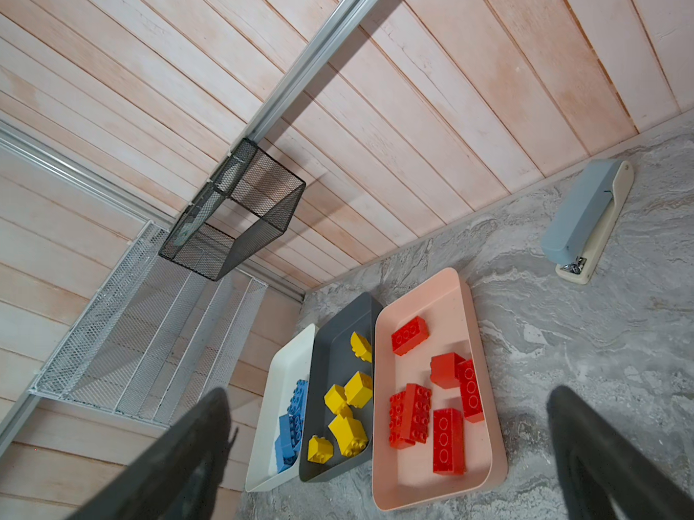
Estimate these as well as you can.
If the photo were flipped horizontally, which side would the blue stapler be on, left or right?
left

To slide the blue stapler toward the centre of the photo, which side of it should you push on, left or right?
right

